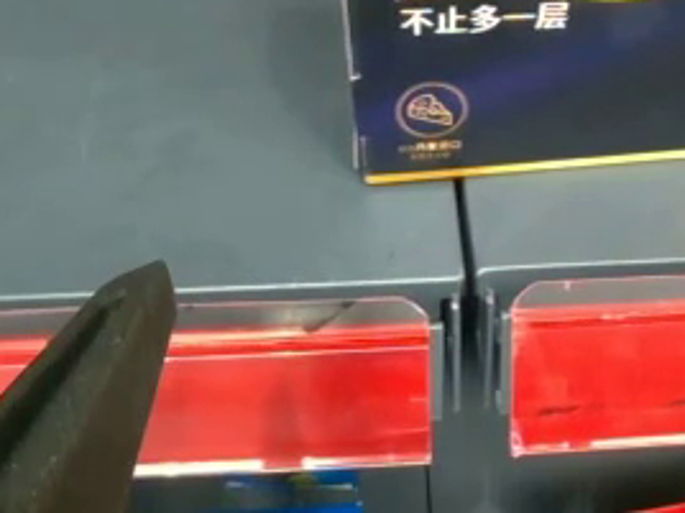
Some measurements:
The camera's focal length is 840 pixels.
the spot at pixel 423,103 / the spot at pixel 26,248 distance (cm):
10.3
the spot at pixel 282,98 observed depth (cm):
23.9
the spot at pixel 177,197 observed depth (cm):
21.9
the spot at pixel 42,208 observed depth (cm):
22.1
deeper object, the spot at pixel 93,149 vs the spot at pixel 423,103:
spot at pixel 93,149
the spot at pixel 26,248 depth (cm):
21.3
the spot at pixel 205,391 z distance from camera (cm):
19.7
